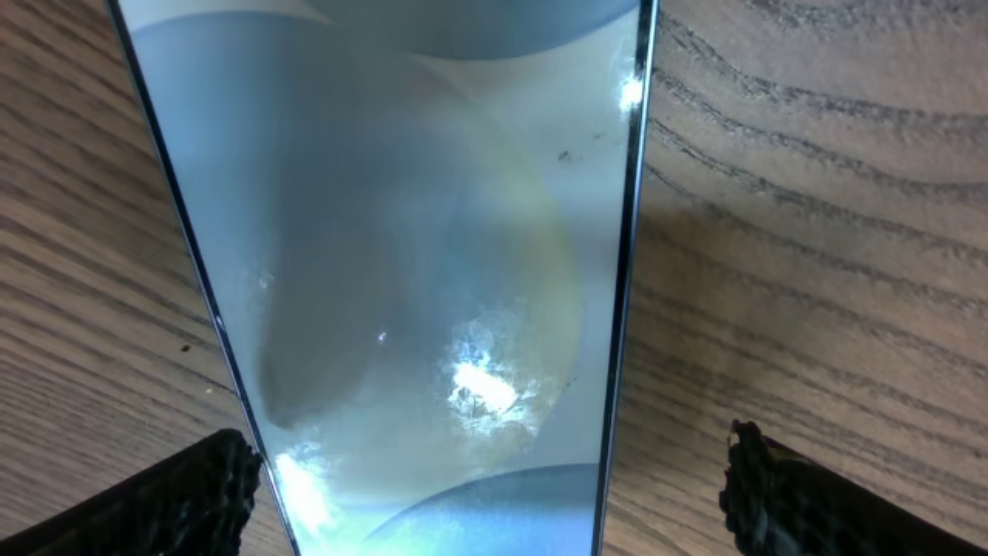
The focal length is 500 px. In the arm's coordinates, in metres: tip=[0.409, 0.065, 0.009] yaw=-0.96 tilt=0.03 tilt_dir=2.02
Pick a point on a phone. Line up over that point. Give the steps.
Phone: pixel (399, 138)
Going straight down, the gripper lands at: (492, 418)
Offset right in the image: about -0.015 m
Offset up in the image: about 0.057 m
Image right, in the arm's axes = (cos(yaw), sin(yaw)) = (cos(-0.96), sin(-0.96)) = (0.574, -0.819)
Image up, in the arm's axes = (-sin(yaw), cos(yaw)) = (0.819, 0.574)
Move = offset right * image right + offset up * image up = -0.015 * (0.574, -0.819) + 0.057 * (0.819, 0.574) = (0.038, 0.045) m
Target = tip + move = (0.409, 0.065) + (0.038, 0.045) = (0.447, 0.110) m
Length of the move = sqrt(0.038^2 + 0.045^2) = 0.059 m
Lined up before moving (within 0.02 m)? 0.059 >= 0.02, so no
